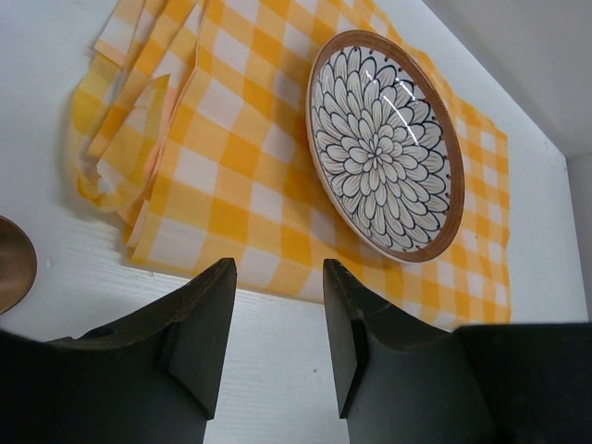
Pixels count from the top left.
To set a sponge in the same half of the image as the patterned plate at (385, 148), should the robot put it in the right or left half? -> right
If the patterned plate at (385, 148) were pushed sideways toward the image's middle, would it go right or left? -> left
